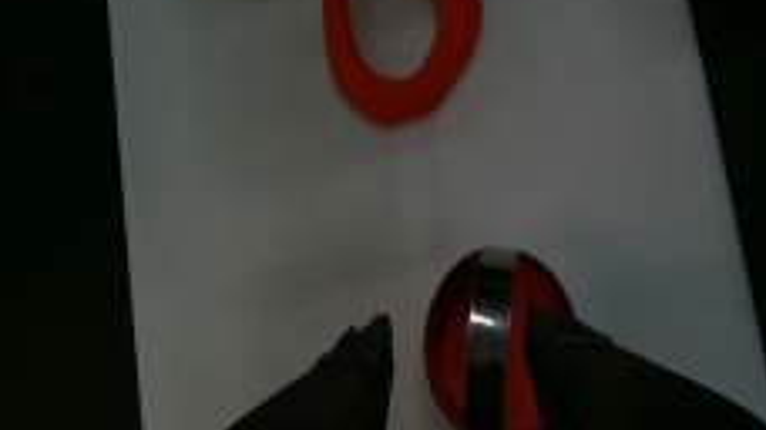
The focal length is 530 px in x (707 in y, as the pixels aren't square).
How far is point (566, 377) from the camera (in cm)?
11.3
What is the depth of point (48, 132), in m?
0.285
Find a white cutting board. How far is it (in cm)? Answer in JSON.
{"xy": [270, 220], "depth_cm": 25.1}
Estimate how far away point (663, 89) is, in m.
0.220
